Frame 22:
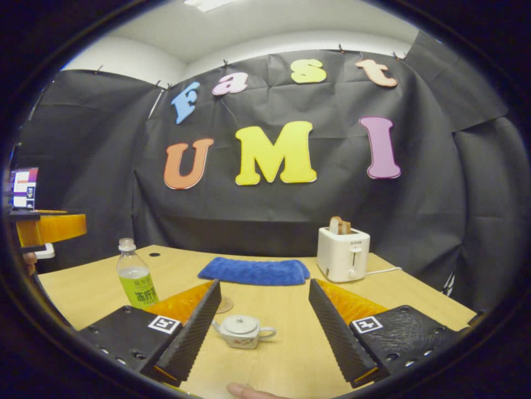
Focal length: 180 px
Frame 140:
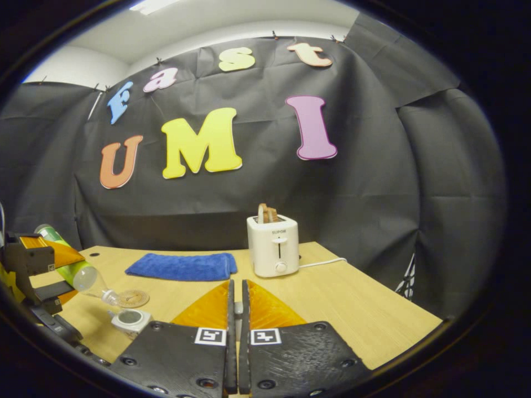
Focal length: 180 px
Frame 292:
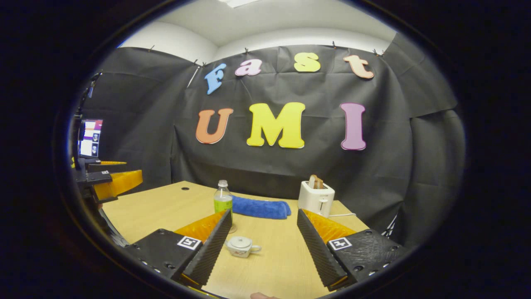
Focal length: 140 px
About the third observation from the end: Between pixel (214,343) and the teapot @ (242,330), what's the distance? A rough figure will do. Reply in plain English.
The straight-line distance between pixel (214,343) and the teapot @ (242,330) is 9 centimeters.
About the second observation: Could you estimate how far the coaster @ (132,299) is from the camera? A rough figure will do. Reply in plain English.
From the look of it, the coaster @ (132,299) is 29 centimeters from the camera.
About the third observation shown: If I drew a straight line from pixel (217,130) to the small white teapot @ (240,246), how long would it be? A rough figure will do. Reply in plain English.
distance from pixel (217,130) to the small white teapot @ (240,246) is roughly 88 centimeters
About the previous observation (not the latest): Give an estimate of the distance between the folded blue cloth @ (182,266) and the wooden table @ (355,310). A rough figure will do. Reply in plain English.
The 3D distance between the folded blue cloth @ (182,266) and the wooden table @ (355,310) comes to 52 centimeters.
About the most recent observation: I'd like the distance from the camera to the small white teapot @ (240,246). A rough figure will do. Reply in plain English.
The depth of the small white teapot @ (240,246) is 28 centimeters.
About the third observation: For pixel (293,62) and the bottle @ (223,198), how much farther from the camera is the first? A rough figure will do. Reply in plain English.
The additional distance from the camera to pixel (293,62), beyond the bottle @ (223,198), is 36 centimeters.
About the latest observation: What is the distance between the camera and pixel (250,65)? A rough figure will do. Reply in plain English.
The distance between the lens and pixel (250,65) is 87 centimeters.
